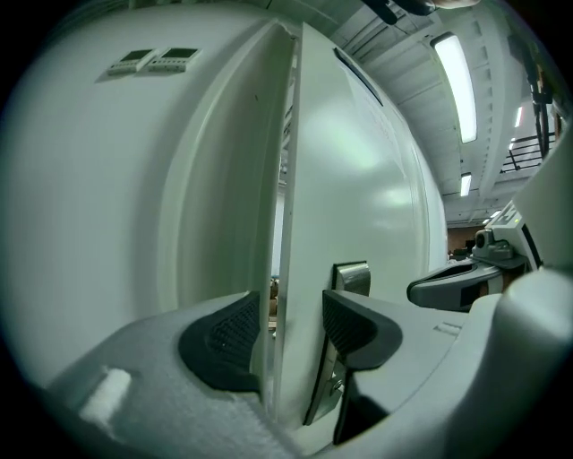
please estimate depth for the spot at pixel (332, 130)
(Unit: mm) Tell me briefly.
In this image, the depth of the spot at pixel (332, 130) is roughly 155 mm.
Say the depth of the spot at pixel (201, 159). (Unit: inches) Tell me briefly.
Along the camera's viewing axis, the spot at pixel (201, 159) is 5.0 in out.
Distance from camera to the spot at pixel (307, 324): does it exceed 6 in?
Nope
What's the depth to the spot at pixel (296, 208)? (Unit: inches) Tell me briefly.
Relative to the camera, the spot at pixel (296, 208) sits at a depth of 4.4 in.
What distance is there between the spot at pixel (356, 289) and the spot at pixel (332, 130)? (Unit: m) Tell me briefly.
Straight-line distance, the spot at pixel (356, 289) to the spot at pixel (332, 130): 0.207 m.
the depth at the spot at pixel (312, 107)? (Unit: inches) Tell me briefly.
The spot at pixel (312, 107) is at a depth of 5.3 in.
